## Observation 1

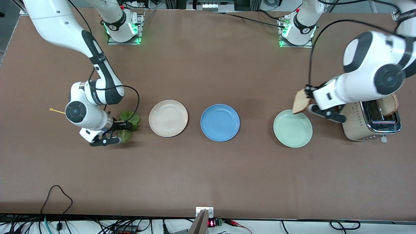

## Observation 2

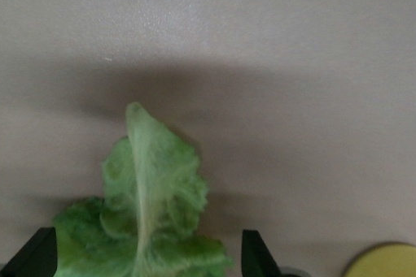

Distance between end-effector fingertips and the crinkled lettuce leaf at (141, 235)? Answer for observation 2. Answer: 1.4 centimetres.
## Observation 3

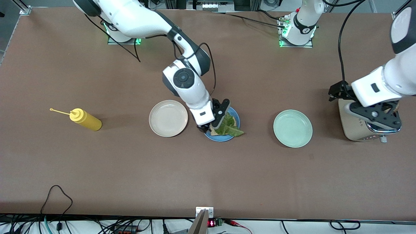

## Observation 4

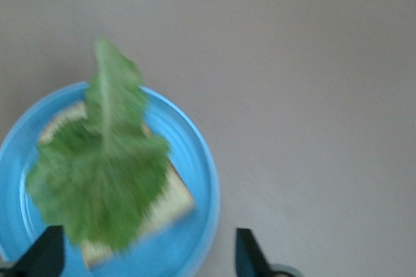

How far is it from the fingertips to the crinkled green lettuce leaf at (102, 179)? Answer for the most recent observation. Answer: 11.0 centimetres.
